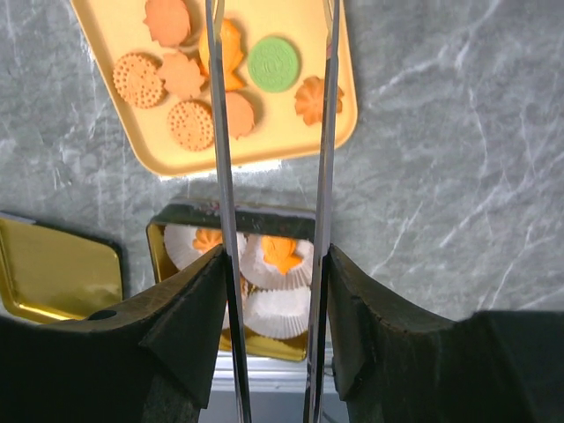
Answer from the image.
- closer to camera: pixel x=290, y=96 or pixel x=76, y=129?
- Pixel x=290, y=96, by the look of it.
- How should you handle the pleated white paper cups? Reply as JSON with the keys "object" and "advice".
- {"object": "pleated white paper cups", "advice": "Touch them lightly so the thin paper sides don't get crushed."}
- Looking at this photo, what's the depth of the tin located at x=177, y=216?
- About 34.2cm from the camera.
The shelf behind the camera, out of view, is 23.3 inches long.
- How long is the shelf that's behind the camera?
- The shelf behind the camera is 23.3 inches long.
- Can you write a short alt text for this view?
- Two long gripper fingers reach over a marbled grey surface toward a tray of small colourful pieces, with an open container below it.
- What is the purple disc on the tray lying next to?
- No disc there is purple; one is green.
